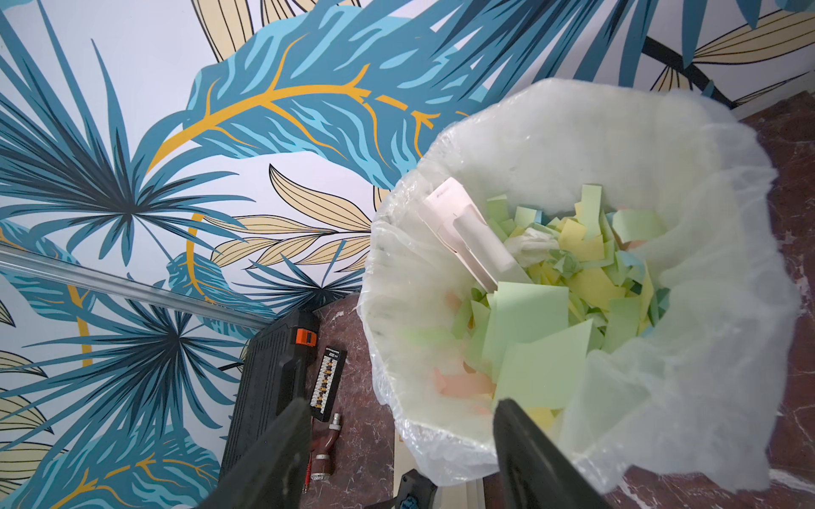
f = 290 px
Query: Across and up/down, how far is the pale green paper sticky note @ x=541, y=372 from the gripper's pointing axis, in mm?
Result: 87 millimeters right; 56 millimeters down
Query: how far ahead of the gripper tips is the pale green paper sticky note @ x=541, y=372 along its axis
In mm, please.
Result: Roughly 66 millimeters
